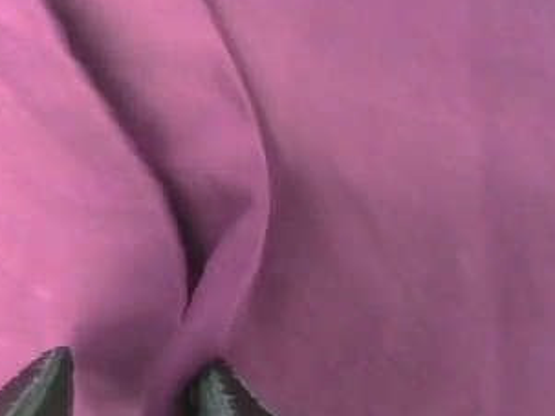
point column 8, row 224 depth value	162 mm
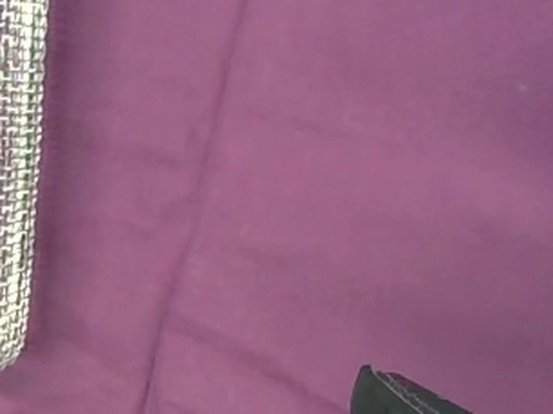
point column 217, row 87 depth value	303 mm
